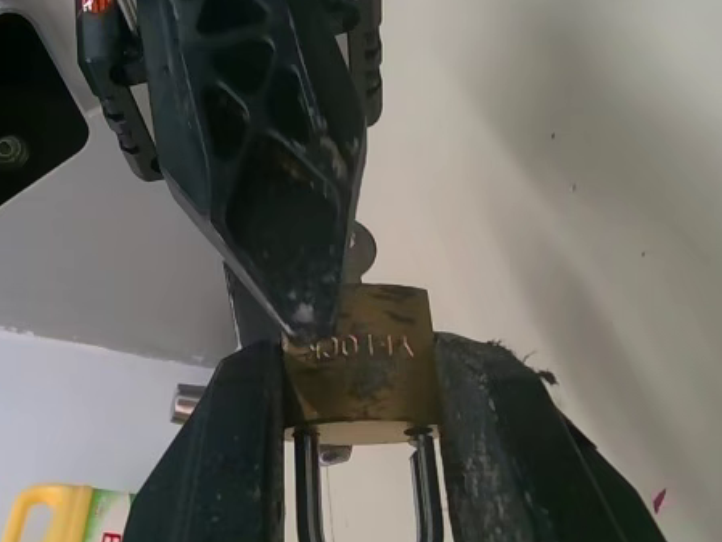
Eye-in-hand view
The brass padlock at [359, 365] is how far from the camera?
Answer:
roughly 9.3 centimeters
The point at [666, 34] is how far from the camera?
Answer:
roughly 20.5 centimeters
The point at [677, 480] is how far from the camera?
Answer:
roughly 16.6 centimeters
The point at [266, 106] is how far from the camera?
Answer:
roughly 8.3 centimeters
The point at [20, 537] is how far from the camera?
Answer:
roughly 52.2 centimeters
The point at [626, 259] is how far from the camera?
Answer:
roughly 20.0 centimeters
